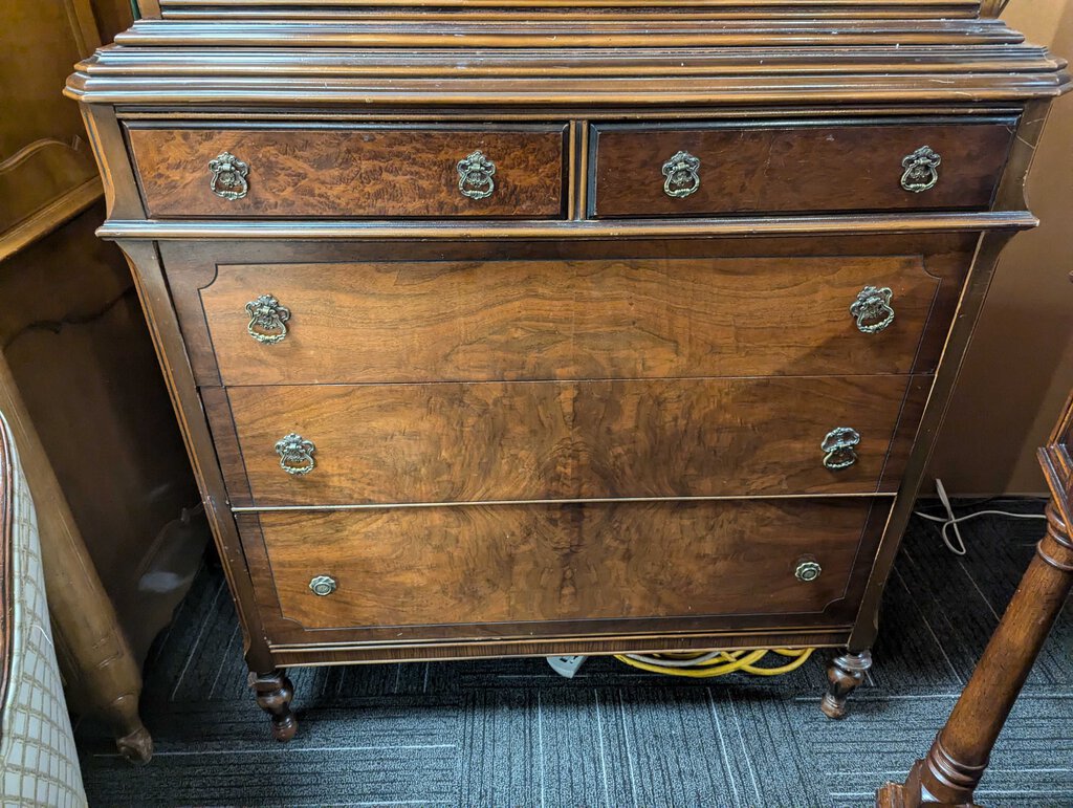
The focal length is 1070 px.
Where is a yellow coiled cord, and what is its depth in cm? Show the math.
Position in the image: (716, 661)
Edges: (619, 661), (806, 661)
Size in the image = 806 - 619 = 187 px
Real size: about 27.8 cm
Depth = focal length * real size / size in the image = 1070 * 27.8 / 187 = 159.1 cm
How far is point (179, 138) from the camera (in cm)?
111.5
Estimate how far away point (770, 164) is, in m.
1.145
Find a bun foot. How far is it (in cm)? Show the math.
Position in the image: (276, 702)
Edges: (266, 673), (288, 739)
Size in the image = sqrt((288 - 266)^2 + (739 - 673)^2) = 70 px
Real size: about 9.7 cm
Depth = focal length * real size / size in the image = 1070 * 9.7 / 70 = 148.3 cm
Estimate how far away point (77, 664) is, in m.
1.383
